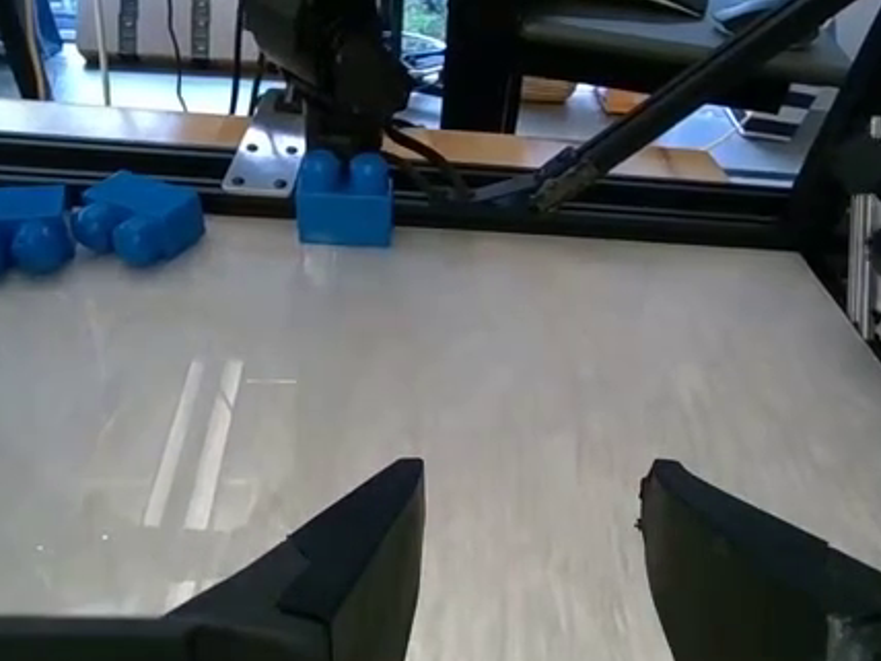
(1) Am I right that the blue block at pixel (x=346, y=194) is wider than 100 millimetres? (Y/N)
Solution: N
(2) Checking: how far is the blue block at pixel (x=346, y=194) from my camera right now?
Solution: 442 millimetres
